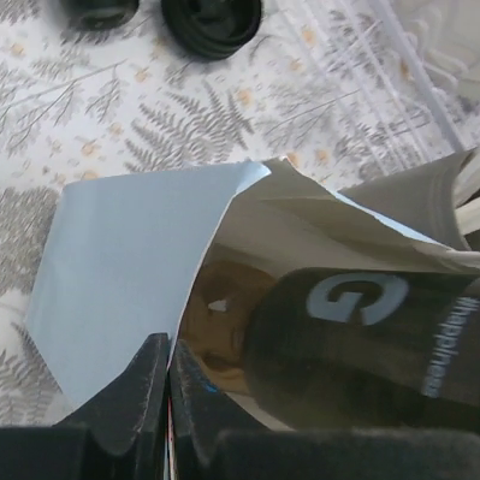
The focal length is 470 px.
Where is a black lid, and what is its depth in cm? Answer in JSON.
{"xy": [212, 28], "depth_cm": 42.2}
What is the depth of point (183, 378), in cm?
10.5
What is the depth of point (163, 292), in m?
0.173
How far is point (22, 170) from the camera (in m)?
0.382
